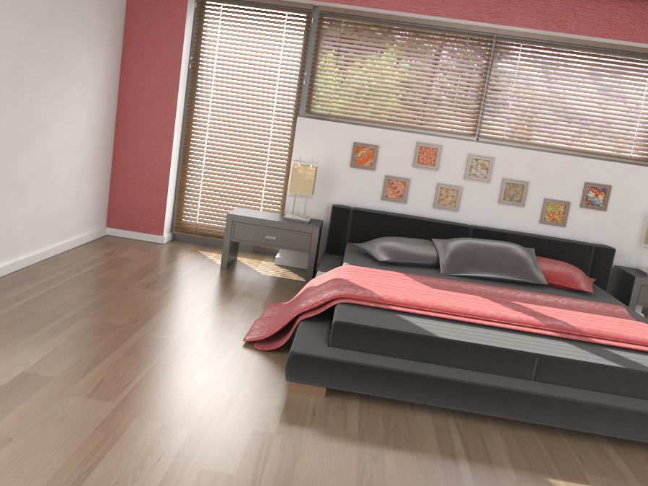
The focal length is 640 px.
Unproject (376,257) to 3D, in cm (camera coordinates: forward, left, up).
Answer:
(428, -35, -10)

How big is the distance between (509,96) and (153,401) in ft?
12.8

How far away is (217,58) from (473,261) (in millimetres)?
2680

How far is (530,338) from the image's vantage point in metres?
3.08

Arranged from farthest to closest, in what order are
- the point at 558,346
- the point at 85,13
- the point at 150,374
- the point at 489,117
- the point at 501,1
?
the point at 489,117
the point at 501,1
the point at 85,13
the point at 558,346
the point at 150,374

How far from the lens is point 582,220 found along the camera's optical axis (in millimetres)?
5009

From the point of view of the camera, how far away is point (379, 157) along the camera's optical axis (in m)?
5.03

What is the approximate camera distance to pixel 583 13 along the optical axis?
4.84m

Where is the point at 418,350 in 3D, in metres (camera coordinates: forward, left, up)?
(2.89, -0.42, -0.48)

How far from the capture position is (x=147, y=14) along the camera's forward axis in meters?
5.05

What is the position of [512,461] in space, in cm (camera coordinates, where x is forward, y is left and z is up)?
(250, -73, -84)

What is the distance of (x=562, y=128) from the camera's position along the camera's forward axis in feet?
17.0

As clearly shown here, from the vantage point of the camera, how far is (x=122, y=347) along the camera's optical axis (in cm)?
302

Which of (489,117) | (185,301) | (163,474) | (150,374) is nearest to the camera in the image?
(163,474)

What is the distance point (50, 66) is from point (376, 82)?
251cm

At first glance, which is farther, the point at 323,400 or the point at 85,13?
the point at 85,13

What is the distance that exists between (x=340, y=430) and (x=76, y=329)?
1471 mm

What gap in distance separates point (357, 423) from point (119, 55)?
377cm

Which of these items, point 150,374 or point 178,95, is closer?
point 150,374

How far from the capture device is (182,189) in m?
5.46

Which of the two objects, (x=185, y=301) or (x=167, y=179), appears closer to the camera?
(x=185, y=301)

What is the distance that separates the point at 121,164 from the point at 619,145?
406 cm

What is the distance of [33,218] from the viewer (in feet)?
13.5
